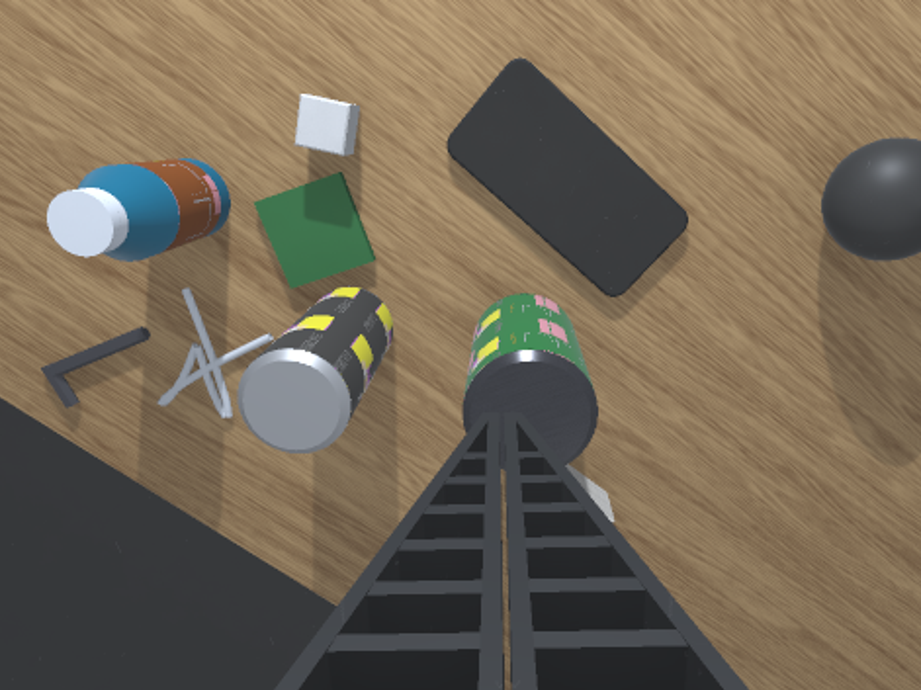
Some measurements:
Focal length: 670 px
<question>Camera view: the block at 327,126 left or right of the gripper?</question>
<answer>left</answer>
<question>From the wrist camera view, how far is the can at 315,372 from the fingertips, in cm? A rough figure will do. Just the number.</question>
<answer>20</answer>
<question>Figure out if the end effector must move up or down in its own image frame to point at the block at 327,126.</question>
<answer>up</answer>
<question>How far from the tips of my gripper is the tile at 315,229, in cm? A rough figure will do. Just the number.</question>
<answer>32</answer>
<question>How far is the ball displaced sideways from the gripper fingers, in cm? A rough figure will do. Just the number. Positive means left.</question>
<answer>-20</answer>
